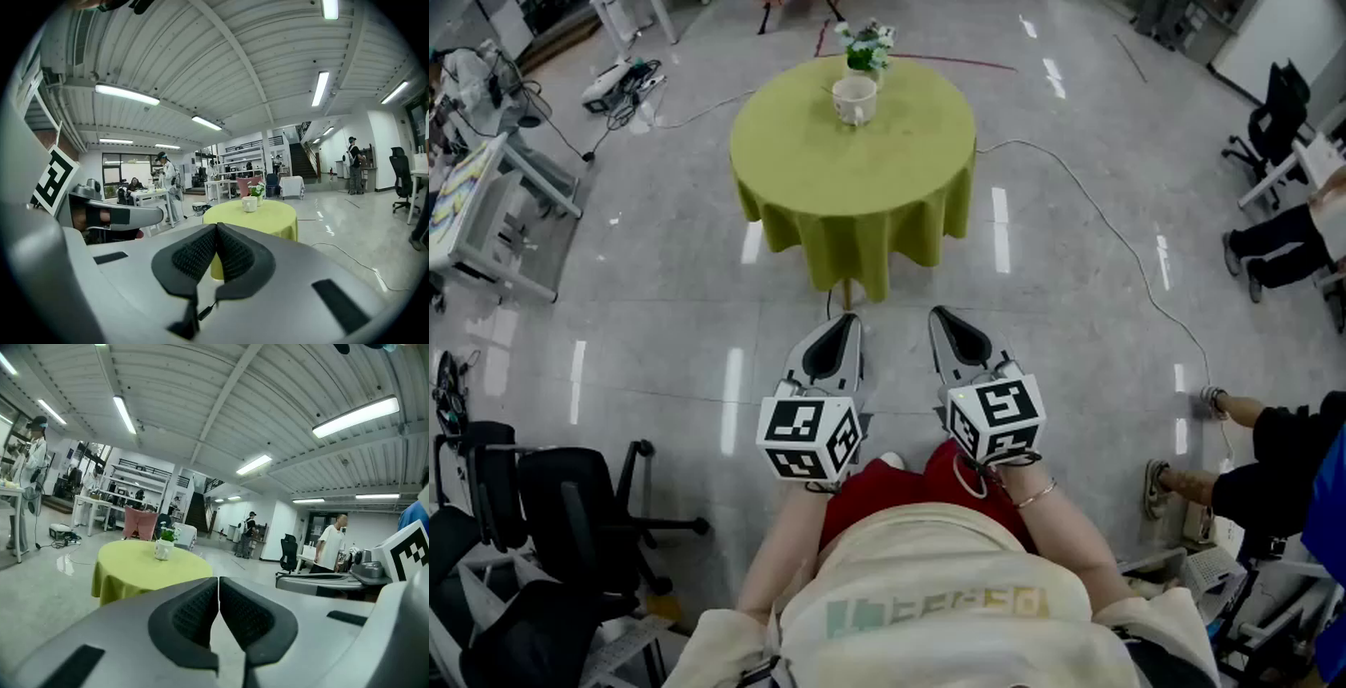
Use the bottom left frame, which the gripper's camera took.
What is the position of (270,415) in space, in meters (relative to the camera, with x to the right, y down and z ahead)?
(0.988, -1.808, 1.686)

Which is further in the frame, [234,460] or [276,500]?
[276,500]

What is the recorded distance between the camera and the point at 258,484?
16.065 feet

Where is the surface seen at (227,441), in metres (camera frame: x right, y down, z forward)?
(0.309, -1.911, 2.833)

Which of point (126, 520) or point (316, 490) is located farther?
point (316, 490)

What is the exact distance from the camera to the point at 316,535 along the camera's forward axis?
15.406ft

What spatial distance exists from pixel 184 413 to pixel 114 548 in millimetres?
2865

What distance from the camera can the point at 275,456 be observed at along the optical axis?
2.840 m

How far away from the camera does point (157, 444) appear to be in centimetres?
365.0

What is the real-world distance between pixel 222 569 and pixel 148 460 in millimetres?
6921

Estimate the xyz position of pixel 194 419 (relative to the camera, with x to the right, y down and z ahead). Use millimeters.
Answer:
(-443, -2134, 2288)

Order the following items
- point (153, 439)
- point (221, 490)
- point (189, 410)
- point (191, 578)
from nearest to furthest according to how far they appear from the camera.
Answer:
point (191, 578) → point (189, 410) → point (153, 439) → point (221, 490)

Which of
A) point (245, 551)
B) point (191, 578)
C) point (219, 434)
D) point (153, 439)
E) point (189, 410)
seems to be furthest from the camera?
point (245, 551)

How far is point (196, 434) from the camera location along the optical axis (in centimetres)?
283.7

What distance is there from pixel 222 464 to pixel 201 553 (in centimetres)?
310.9

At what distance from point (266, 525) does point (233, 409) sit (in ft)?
13.509

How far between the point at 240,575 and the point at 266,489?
4035 millimetres

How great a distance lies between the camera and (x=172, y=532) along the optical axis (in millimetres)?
747

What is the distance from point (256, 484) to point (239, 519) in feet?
5.944

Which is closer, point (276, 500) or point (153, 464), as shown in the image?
point (276, 500)

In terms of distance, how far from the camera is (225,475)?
190.45 inches

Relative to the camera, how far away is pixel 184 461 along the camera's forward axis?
431.2cm

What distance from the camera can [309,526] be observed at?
502.4 centimetres
